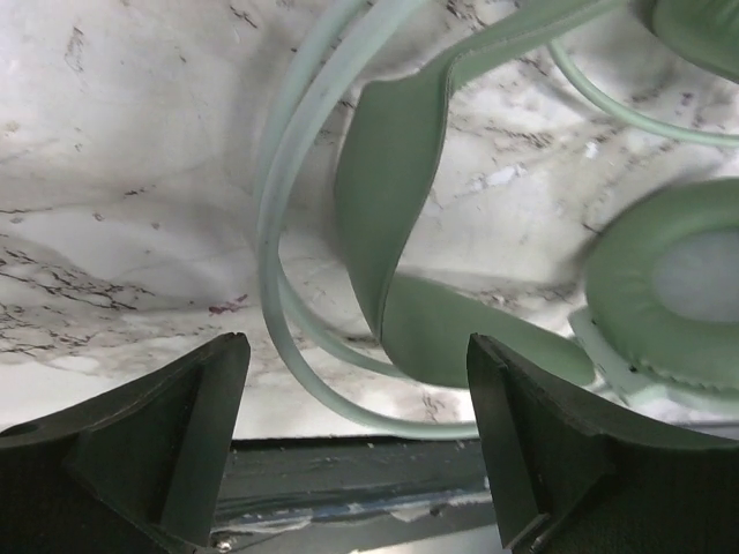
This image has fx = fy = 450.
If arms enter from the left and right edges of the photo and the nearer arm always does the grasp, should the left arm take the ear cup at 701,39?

no

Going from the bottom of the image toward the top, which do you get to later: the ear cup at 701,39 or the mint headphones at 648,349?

the ear cup

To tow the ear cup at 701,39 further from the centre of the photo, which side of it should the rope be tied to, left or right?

right

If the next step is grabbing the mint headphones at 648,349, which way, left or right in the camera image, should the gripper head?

right

